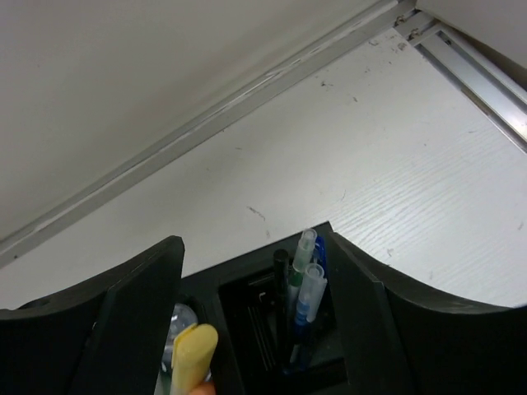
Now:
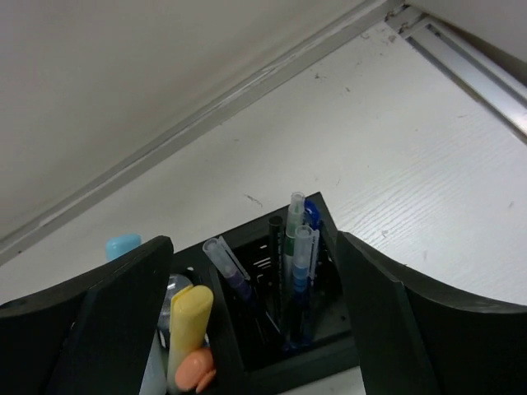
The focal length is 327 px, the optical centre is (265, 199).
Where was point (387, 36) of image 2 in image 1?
[396, 43]
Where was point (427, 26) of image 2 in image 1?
[438, 33]
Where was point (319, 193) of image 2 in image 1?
[327, 223]
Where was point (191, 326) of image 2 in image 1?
[195, 368]
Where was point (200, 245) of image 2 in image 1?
[204, 274]
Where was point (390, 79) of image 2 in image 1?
[399, 89]
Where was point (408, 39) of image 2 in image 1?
[417, 46]
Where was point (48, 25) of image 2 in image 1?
[43, 33]
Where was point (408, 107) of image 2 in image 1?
[417, 120]
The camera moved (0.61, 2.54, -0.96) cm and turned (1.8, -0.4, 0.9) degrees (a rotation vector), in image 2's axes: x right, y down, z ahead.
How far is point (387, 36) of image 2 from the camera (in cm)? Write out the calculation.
Match in image 1: (396, 43)
Lens distortion: small
Without the rotation = (396, 43) rotated by (-1.8, 0.4, -0.9) degrees = (394, 53)
Shift in y = 53 − 36 = 17 px
Pixels from centre = 53 − 199 = -146 px
Depth = (focal length × move down − pixels from centre × move ahead) ÷ shift = (327 × 2.54 − (-146) × (-0.96)) ÷ 17 = (830.58 − 140.16) ÷ 17 = 690.42 ÷ 17 = 40.6 cm
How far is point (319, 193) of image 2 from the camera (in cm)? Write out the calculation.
Match in image 1: (327, 223)
Lens distortion: small
Without the rotation = (327, 223) rotated by (-1.8, 0.4, -0.9) degrees = (330, 232)
Shift in y = 232 − 193 = 39 px
Pixels from centre = 232 − 199 = 33 px
Depth = (focal length × move down − pixels from centre × move ahead) ÷ shift = (327 × 2.54 − 33 × (-0.96)) ÷ 39 = (830.58 − (-31.68)) ÷ 39 = 862.26 ÷ 39 = 22.1 cm
